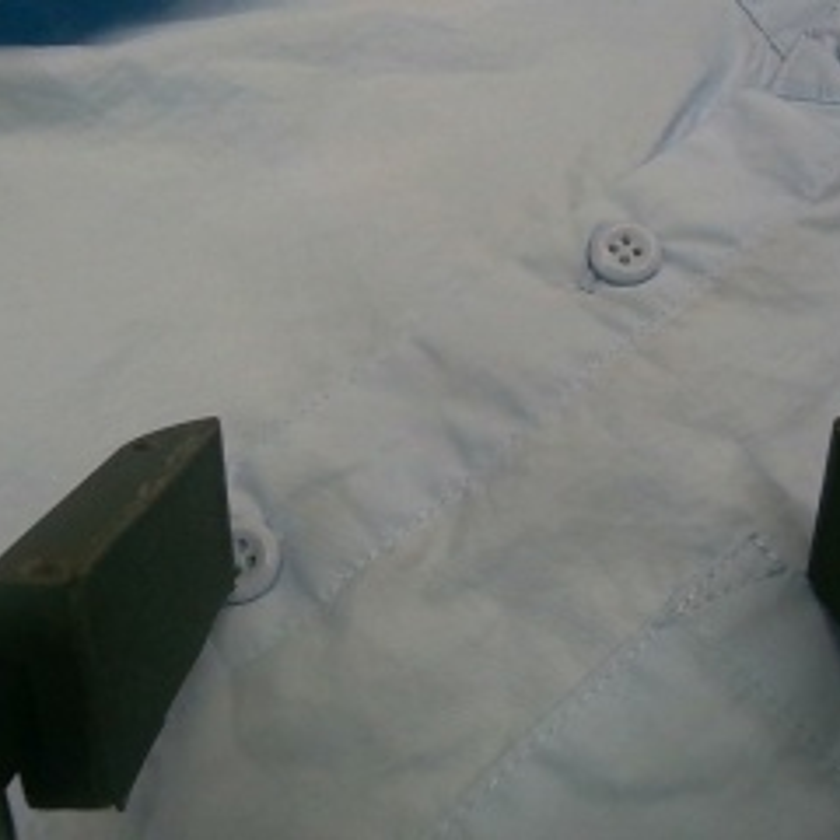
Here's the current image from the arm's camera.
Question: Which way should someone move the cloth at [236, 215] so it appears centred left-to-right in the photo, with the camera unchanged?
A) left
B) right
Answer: B

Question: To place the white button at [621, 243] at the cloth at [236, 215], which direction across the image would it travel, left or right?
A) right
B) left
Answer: B

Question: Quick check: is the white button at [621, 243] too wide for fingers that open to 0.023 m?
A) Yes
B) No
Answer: B

